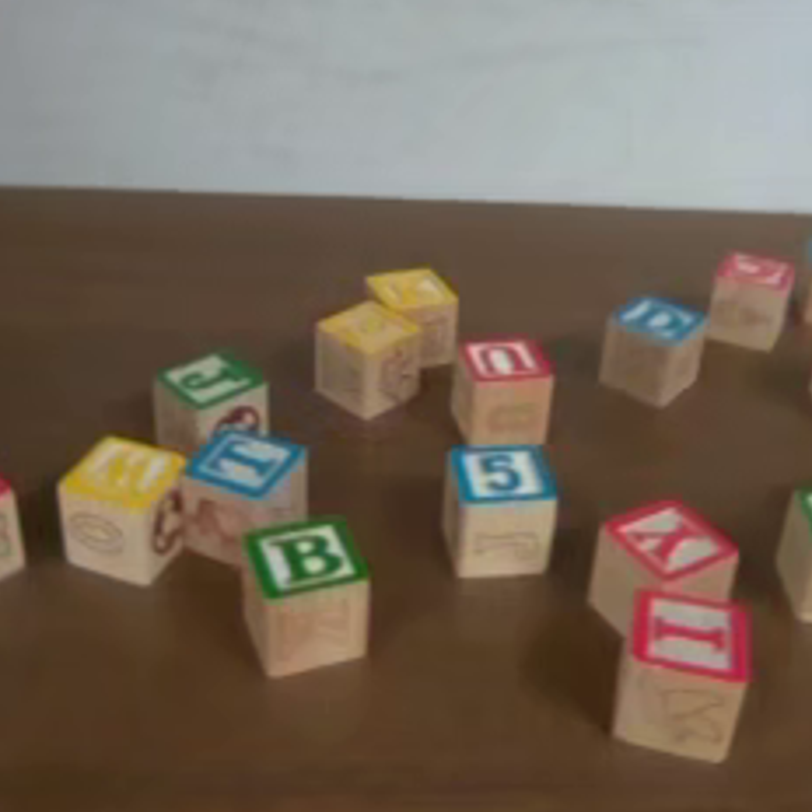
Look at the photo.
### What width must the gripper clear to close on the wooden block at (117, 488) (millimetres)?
37 mm.

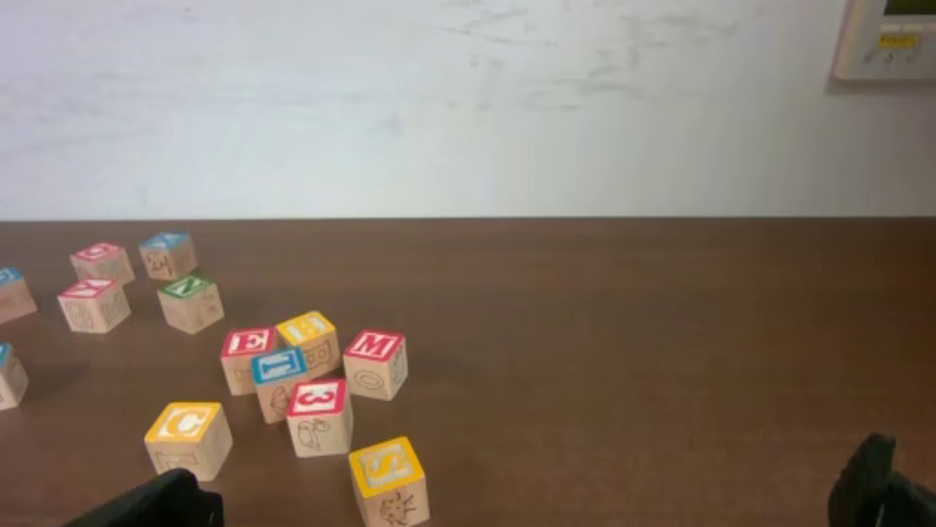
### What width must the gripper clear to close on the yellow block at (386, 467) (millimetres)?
30 mm.

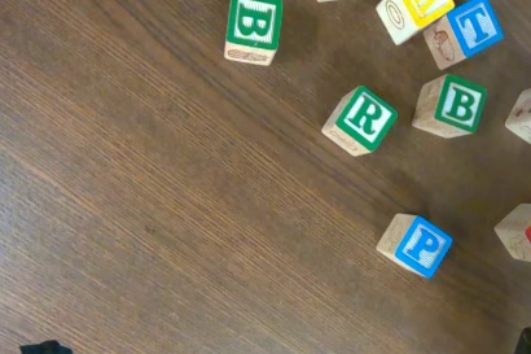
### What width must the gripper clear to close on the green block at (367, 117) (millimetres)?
30 mm.

